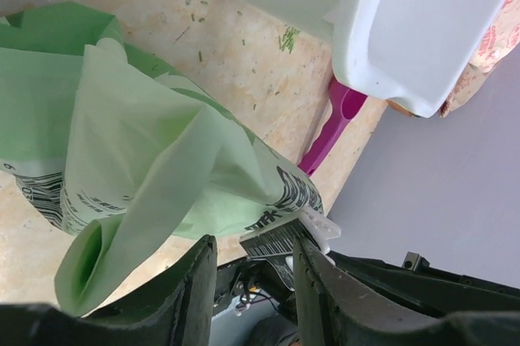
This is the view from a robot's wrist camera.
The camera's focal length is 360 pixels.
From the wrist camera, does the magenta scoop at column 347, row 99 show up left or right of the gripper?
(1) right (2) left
(1)
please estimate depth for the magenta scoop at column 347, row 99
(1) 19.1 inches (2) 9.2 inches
(1)
